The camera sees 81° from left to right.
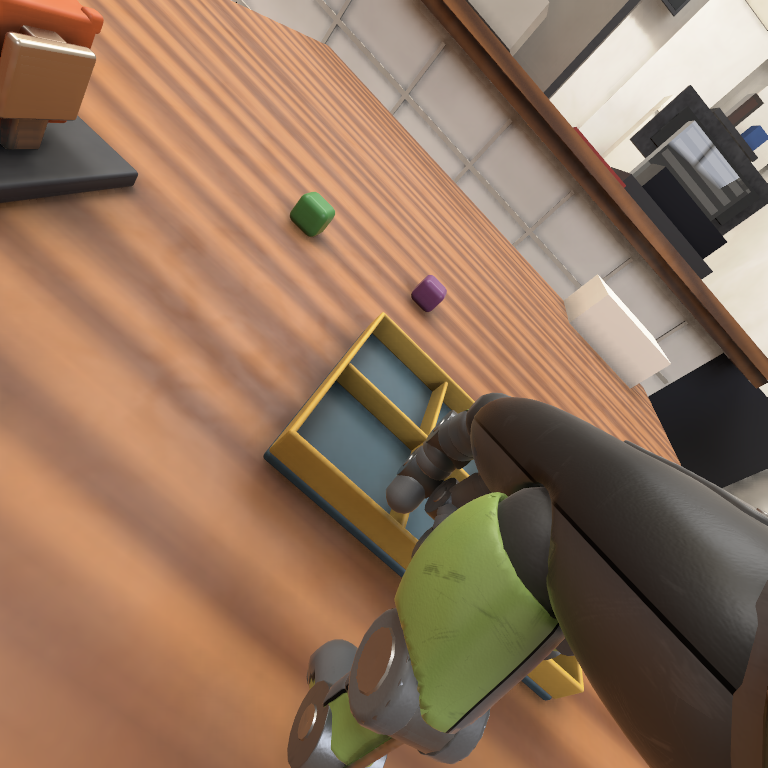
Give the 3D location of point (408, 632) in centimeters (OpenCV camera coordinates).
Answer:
(0.5, 4.9, 8.8)

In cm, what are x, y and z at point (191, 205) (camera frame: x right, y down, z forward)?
(-11.8, -10.9, 27.5)

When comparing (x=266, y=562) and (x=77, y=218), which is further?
(x=77, y=218)

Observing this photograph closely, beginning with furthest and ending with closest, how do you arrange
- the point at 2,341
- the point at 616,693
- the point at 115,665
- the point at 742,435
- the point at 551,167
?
the point at 742,435 → the point at 551,167 → the point at 2,341 → the point at 115,665 → the point at 616,693

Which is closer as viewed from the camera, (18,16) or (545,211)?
(18,16)

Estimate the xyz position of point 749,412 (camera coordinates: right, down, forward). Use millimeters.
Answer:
(1129, 88, 1386)

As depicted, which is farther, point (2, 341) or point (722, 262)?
point (722, 262)

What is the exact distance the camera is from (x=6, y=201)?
185 millimetres

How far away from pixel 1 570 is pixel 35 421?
0.047 meters

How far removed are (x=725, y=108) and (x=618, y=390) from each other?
338.0 centimetres

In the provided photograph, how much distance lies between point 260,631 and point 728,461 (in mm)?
1778

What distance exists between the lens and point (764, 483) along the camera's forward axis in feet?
4.785

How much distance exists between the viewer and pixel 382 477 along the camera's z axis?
0.775 ft

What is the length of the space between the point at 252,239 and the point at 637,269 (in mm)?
1211

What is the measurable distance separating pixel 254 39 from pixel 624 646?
0.743m

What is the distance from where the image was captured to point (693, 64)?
2.836 metres

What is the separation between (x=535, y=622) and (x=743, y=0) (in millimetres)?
4040

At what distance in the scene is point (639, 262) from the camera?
1200 mm

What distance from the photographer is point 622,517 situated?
0.068m

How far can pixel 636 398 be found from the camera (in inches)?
37.06

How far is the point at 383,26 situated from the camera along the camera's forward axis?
1.103 metres

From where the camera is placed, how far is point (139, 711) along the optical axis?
0.399 ft

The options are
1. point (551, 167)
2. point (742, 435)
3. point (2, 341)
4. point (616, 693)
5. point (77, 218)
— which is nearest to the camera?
point (616, 693)
